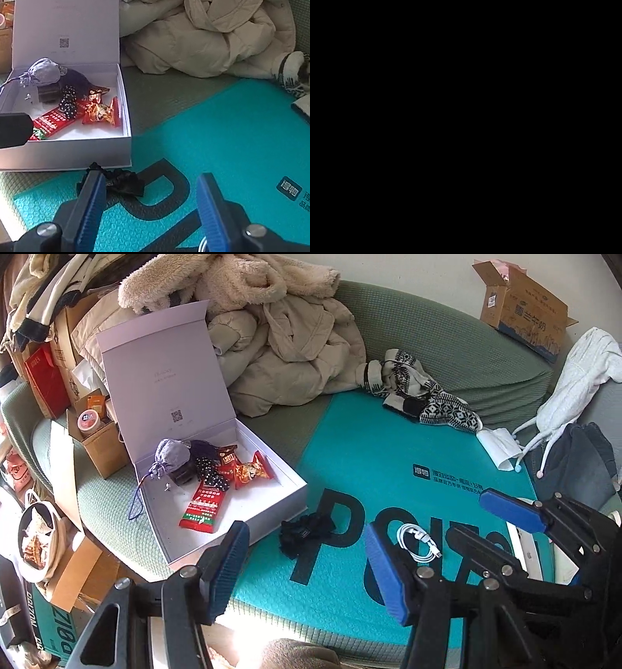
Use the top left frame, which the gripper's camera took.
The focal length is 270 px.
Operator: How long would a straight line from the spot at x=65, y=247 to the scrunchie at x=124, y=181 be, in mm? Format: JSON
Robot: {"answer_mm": 292}
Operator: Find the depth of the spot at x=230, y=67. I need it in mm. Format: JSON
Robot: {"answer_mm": 634}
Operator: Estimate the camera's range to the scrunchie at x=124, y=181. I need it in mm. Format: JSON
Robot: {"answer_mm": 362}
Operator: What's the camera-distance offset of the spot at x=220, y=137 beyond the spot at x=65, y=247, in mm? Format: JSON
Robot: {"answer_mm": 397}
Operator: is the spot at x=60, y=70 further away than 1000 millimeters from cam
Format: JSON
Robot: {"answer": false}
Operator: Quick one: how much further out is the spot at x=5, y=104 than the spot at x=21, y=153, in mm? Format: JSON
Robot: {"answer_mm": 97}
